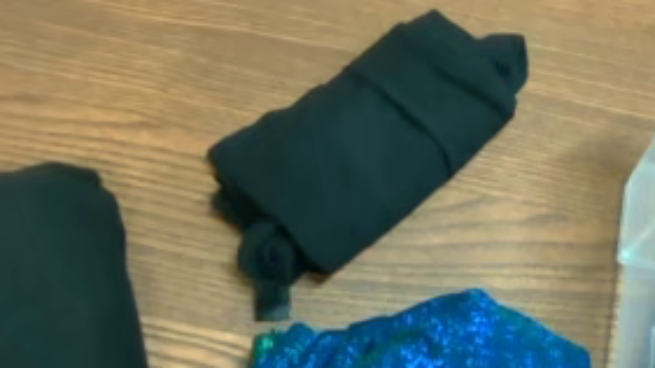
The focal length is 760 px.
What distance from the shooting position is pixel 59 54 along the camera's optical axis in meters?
0.500

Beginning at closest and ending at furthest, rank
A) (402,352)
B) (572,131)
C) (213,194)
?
(402,352) < (213,194) < (572,131)

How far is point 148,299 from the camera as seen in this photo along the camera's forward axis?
0.420 metres

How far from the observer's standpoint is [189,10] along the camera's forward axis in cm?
52.9

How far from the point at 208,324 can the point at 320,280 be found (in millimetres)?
67

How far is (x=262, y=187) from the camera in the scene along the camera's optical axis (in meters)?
0.415

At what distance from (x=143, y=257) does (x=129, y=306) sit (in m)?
0.055

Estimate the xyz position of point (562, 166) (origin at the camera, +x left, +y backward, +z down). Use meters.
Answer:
(-0.155, -0.489, -0.011)

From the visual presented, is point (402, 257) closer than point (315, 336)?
No

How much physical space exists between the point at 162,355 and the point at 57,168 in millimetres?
111

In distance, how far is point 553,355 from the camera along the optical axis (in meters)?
0.360

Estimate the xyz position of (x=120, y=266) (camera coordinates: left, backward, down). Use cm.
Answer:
(10.4, -39.0, 4.2)

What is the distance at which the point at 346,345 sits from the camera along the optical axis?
0.359m

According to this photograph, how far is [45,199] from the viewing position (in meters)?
0.382

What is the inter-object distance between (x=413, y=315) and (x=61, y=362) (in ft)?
0.532

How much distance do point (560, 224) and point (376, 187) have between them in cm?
12.6

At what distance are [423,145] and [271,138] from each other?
0.089 m

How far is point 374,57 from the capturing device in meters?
0.468

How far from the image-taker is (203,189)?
0.458 m

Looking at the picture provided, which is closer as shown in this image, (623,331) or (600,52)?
(623,331)

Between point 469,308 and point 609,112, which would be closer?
point 469,308

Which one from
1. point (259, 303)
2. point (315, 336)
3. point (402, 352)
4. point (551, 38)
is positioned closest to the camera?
point (402, 352)

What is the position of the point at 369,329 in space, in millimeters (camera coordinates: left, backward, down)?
(-21, -365, 71)
